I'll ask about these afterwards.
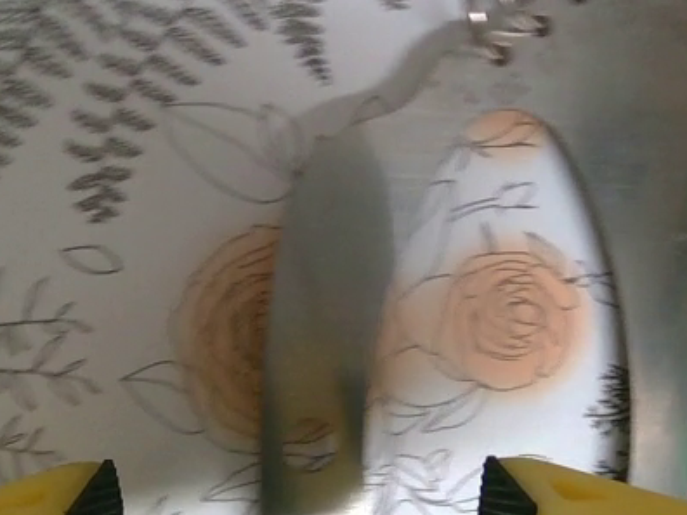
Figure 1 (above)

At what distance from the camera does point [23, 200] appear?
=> Approximately 10.6 cm
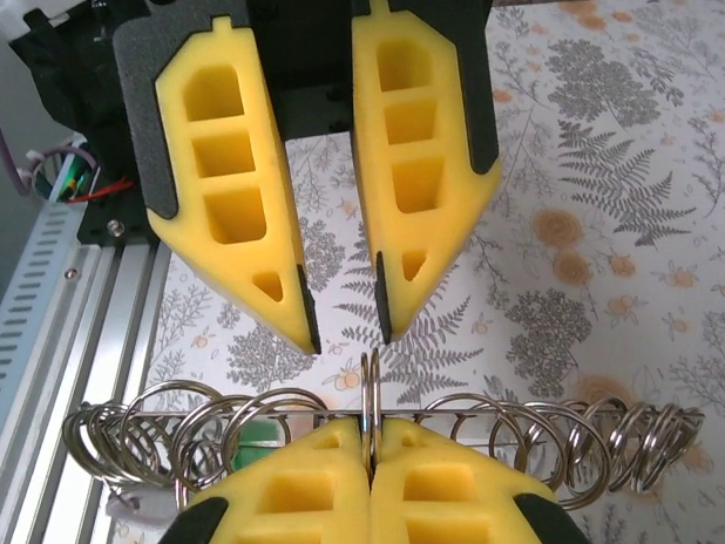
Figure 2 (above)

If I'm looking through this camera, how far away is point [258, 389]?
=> Approximately 31.3 cm
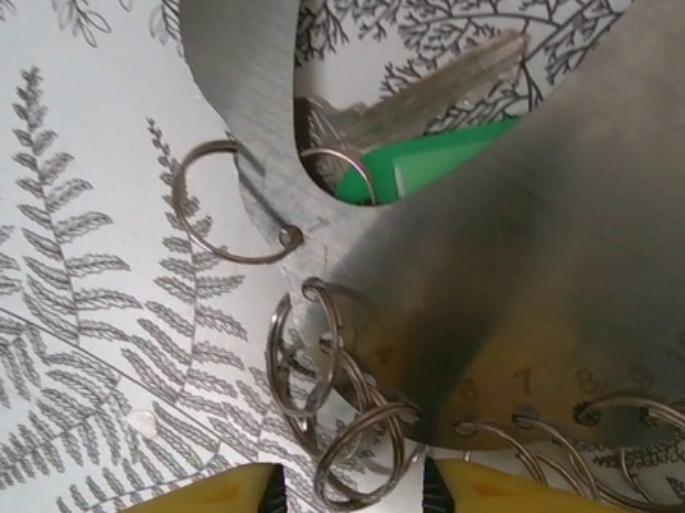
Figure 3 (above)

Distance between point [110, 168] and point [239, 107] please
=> Approximately 3.0 cm
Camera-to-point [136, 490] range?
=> Approximately 12.6 cm
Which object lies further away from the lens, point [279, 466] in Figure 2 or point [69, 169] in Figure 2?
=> Point [69, 169] in Figure 2
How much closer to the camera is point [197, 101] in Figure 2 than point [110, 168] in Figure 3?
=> 2.5 cm
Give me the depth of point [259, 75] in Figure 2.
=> Approximately 8.9 cm
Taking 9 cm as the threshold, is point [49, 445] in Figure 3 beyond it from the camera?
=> Yes
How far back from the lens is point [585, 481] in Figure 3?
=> Approximately 9.9 cm
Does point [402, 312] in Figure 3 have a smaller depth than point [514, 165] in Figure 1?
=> Yes
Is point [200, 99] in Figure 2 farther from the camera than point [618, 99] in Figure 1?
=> No
